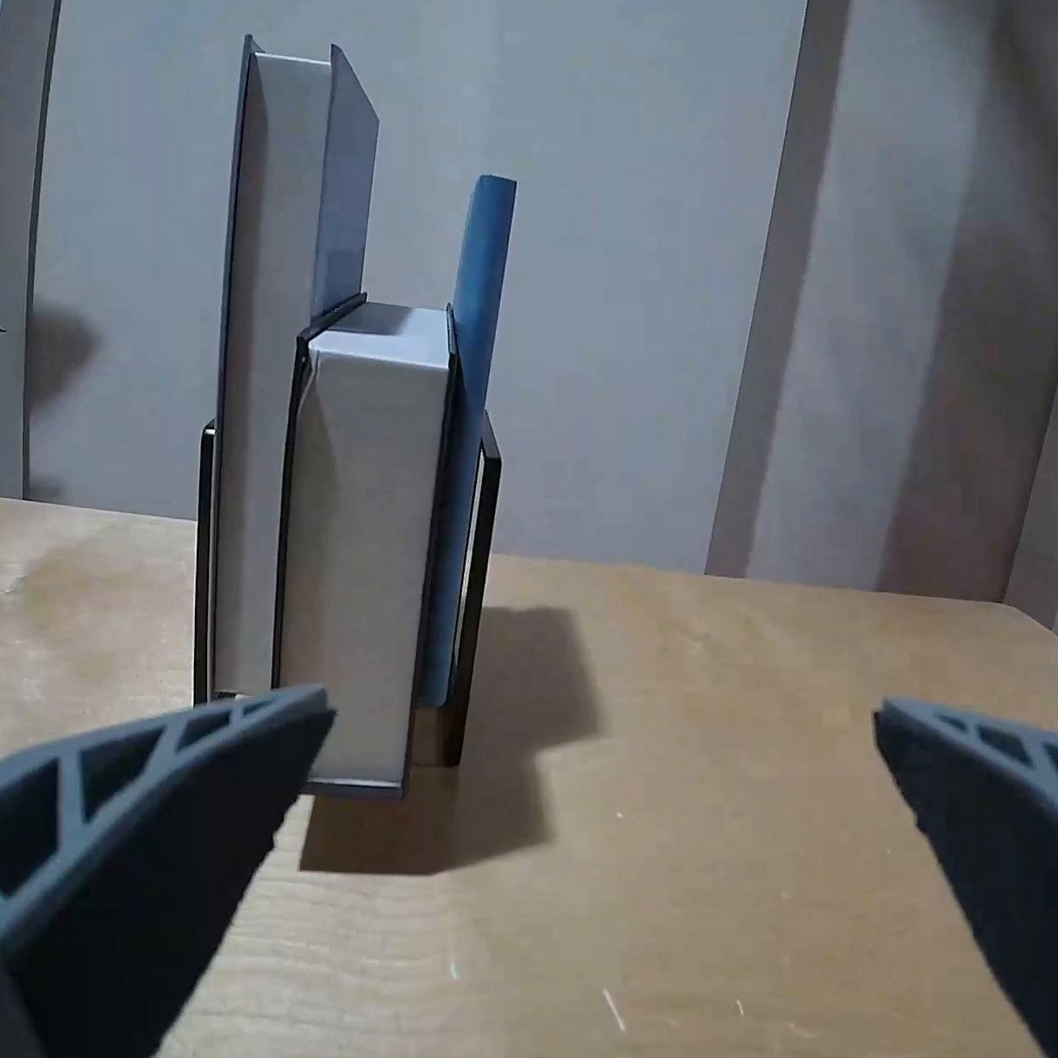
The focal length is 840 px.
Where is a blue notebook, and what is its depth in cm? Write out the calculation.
Pixel: (480, 275)
Endpoints: (422, 704), (493, 176)
Apparent size = sqrt((493 - 422)^2 + (704 - 176)^2) = 533 px
Actual size ≈ 19.0 cm
Depth = focal length * actual size / apparent size = 840 * 19.0 / 533 = 29.9 cm
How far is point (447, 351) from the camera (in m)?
0.28
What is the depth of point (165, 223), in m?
1.45
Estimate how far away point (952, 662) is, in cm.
56.4
